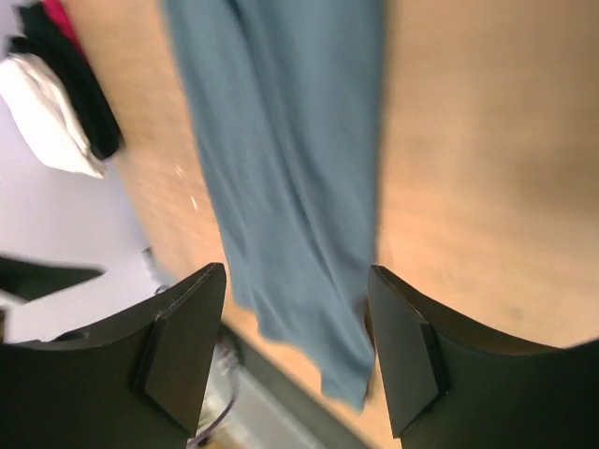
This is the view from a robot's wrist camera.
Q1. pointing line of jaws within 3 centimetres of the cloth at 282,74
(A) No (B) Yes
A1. B

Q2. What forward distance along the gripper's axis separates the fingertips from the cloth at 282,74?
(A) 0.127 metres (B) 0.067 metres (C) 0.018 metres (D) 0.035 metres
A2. A

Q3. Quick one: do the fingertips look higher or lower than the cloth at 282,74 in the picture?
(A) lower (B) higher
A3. A

